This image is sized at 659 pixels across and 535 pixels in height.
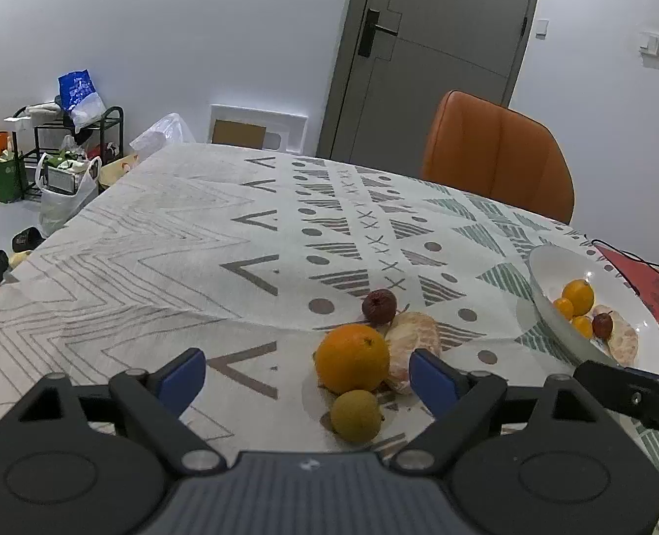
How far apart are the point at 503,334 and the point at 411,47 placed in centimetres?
158.5

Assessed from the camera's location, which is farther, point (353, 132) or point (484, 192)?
point (353, 132)

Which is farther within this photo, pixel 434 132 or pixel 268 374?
pixel 434 132

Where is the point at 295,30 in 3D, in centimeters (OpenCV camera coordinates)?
(-13.6, -105.0, 137.2)

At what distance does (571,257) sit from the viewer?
36.8 centimetres

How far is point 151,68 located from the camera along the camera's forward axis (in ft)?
4.575

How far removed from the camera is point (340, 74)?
1.498 meters

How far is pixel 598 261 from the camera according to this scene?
0.452 metres

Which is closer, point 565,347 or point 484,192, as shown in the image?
point 565,347

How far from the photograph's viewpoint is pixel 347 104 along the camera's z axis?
5.186 ft

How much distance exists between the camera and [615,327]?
0.296 m

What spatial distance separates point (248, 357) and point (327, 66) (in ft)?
5.233

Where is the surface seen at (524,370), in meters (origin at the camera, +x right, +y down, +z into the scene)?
(0.152, 0.079, 0.247)

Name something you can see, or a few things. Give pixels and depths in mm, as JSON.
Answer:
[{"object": "large orange", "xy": [352, 365], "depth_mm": 186}, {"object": "tabletop", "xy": [165, 243], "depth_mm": 271}, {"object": "small dark red fruit", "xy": [379, 306], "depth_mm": 250}, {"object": "small yellow-green fruit", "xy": [355, 414], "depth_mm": 171}]

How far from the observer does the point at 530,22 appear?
1308 mm

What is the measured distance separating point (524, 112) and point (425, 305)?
1631 mm

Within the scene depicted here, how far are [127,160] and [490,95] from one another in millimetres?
1794

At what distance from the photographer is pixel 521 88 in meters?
1.467
